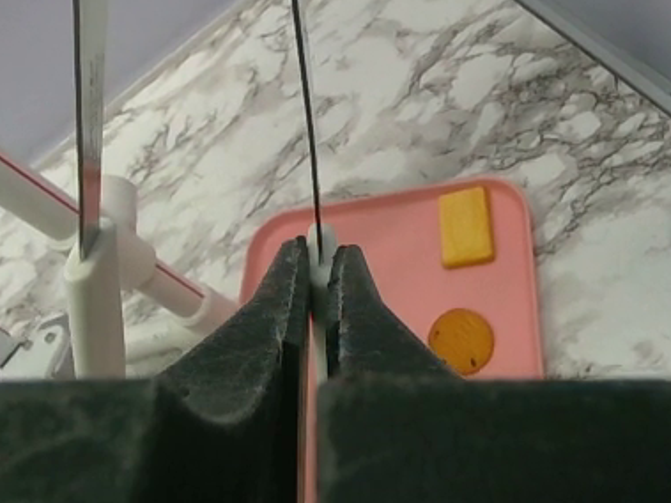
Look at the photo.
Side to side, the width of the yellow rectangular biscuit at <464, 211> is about 34 millimetres.
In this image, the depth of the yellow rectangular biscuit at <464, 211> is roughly 487 millimetres.
